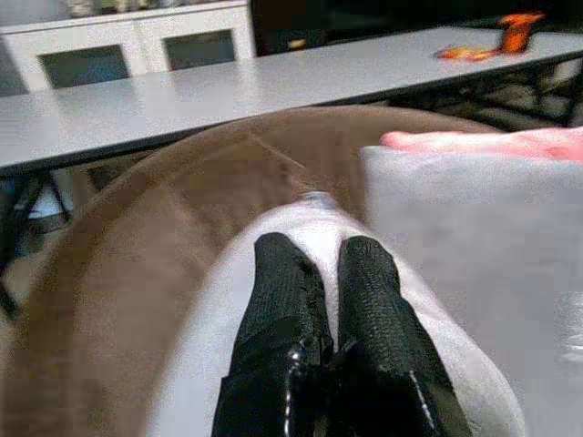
**What's the distance to the point at column 514, row 190 from the camera position (inches)? Round it. Tell me briefly.**
The camera is separated from the point at column 514, row 190 by 14 inches.

**What's the distance to the point at column 188, row 224 from the camera position (inches)? Round it. Tell me briefly.**
The camera is separated from the point at column 188, row 224 by 20 inches.

**What's the distance to the point at column 455, row 236 from the camera position (inches)? Round it. Tell me briefly.**
The camera is separated from the point at column 455, row 236 by 15 inches.

**What's the distance to the point at column 244, row 53 from the camera position (inches)? Round it. Tell me briefly.**
The camera is separated from the point at column 244, row 53 by 48 inches.

**What's the distance to the point at column 178, row 157 from the camera position (inches)? Round it. Tell me briefly.**
The camera is separated from the point at column 178, row 157 by 22 inches.

